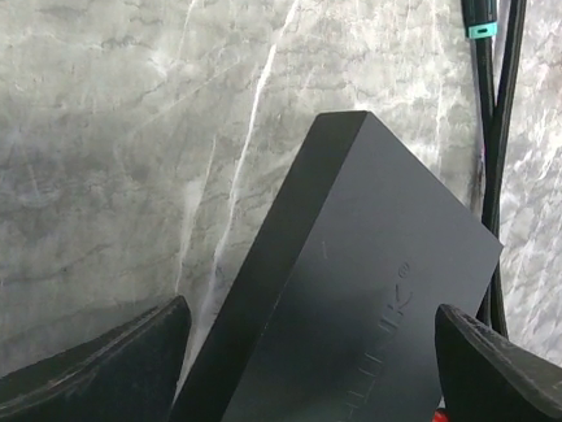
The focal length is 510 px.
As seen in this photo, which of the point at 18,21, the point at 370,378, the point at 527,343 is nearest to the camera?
the point at 18,21

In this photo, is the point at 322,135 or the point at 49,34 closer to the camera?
the point at 49,34

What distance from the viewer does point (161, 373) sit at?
0.130m

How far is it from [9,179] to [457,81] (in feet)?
0.575

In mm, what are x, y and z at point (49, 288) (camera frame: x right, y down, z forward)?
(-59, 20, 135)

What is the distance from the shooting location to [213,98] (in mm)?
156

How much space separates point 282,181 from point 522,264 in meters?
0.169

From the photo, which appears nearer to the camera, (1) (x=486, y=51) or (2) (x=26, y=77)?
(2) (x=26, y=77)

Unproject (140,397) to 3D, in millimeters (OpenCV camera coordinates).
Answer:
(-32, 43, 116)

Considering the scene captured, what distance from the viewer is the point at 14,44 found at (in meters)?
0.127

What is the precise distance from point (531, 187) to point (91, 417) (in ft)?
0.811

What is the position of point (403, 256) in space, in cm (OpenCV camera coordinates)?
(4.3, 1.6, 17.4)

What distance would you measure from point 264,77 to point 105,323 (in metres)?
0.088

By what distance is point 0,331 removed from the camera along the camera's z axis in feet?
0.425

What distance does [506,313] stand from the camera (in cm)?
26.6

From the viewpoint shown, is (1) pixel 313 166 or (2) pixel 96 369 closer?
(2) pixel 96 369

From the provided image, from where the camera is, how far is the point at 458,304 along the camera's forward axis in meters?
0.197

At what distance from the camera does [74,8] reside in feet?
0.437

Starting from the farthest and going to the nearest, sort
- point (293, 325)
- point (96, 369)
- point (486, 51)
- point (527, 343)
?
1. point (527, 343)
2. point (486, 51)
3. point (293, 325)
4. point (96, 369)

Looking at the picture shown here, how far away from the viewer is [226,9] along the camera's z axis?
15.6 centimetres

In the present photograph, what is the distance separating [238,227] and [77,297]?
51 mm

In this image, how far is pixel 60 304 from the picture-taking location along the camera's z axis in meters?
0.137

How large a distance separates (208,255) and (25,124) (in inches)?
2.36
